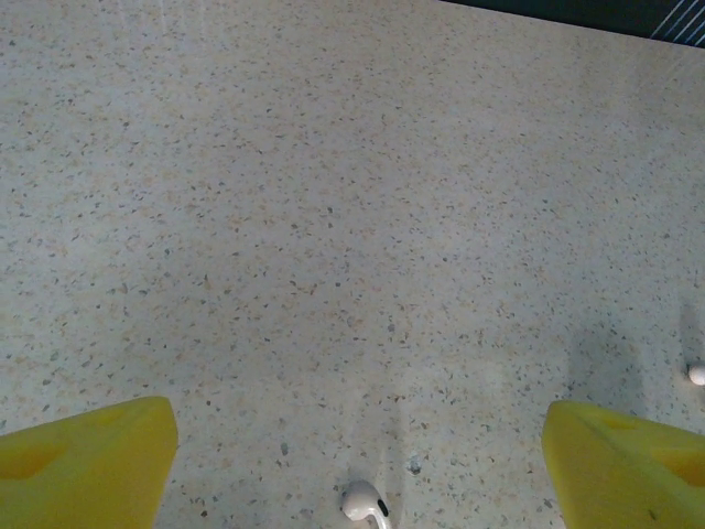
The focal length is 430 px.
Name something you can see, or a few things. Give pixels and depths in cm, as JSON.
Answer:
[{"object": "earbud", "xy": [364, 504], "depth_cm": 18.5}]

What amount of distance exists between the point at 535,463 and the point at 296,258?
17.1 centimetres

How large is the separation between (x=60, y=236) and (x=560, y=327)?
29.5 cm

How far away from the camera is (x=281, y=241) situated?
0.254 metres

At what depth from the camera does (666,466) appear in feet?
0.221

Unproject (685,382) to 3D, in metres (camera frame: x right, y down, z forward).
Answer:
(0.215, 0.077, 0.274)

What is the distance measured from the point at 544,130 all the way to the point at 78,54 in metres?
0.363

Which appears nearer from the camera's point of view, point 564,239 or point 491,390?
point 491,390

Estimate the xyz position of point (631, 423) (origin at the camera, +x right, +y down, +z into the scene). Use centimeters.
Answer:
(5.0, 2.9, 7.6)

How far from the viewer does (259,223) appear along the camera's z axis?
0.256 meters

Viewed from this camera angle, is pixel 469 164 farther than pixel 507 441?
Yes

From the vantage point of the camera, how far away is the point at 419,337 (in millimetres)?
245

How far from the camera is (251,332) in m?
0.223

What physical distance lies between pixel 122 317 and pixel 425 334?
0.526 ft

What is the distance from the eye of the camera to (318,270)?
250 mm

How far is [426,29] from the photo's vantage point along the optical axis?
15.90 inches

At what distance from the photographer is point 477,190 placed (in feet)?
1.031
